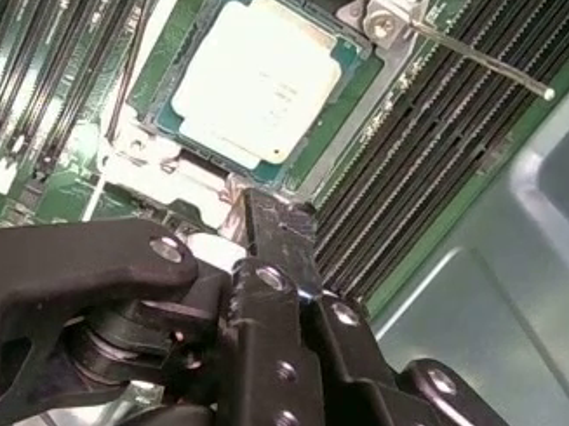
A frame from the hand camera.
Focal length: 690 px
Next: pixel (268, 357) or the thin locking lever seen at (495, 61), which is closer to the camera? Pixel (268, 357).
At what distance from the camera does pixel (281, 322) appear? 4.3 inches.
So how far is pixel (451, 174) from the thin locking lever seen at (495, 61)? 1.5 inches.
